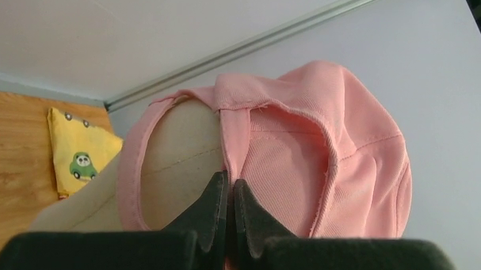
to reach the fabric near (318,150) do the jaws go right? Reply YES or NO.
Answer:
YES
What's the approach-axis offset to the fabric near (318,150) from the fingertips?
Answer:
3.2 centimetres
